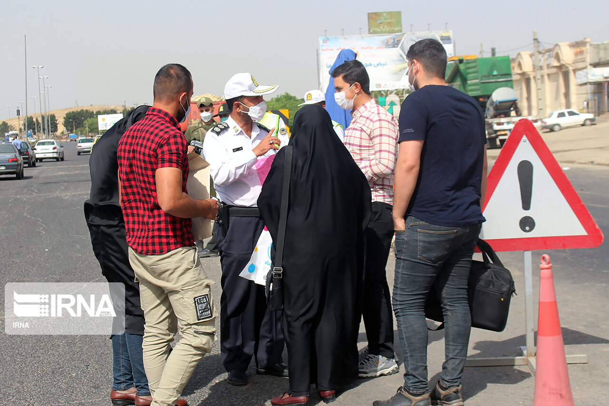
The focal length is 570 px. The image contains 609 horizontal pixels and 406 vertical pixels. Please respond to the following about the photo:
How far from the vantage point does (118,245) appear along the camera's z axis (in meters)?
3.43

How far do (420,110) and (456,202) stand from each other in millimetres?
544

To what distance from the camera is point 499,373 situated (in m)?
3.75

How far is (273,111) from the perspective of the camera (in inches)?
285

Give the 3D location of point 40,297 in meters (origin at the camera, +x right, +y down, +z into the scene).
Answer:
(-2.85, 1.03, 6.16)

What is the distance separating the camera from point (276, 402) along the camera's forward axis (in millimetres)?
3391

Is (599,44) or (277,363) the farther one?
(599,44)

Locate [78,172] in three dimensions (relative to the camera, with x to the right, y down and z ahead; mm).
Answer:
(-10578, -1438, 26672)

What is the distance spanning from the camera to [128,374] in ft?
11.7

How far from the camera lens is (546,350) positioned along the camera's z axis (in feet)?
9.64

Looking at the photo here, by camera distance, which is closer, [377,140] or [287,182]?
[287,182]

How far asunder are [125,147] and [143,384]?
58.0 inches

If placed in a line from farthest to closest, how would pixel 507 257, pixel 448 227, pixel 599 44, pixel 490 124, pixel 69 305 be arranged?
1. pixel 599 44
2. pixel 490 124
3. pixel 507 257
4. pixel 69 305
5. pixel 448 227

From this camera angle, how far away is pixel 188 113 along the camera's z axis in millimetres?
3371

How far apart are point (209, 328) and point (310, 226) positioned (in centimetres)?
79

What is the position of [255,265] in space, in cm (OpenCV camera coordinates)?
(-30, 39, 351)

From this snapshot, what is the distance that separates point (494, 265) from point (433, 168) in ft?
2.52

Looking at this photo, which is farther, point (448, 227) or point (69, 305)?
point (69, 305)

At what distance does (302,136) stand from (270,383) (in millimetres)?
1700

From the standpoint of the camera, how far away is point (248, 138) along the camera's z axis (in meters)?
3.99

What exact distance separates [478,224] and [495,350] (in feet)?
4.63

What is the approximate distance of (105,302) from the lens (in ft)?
19.3

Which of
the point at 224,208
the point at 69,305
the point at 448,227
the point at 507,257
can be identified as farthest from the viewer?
the point at 507,257
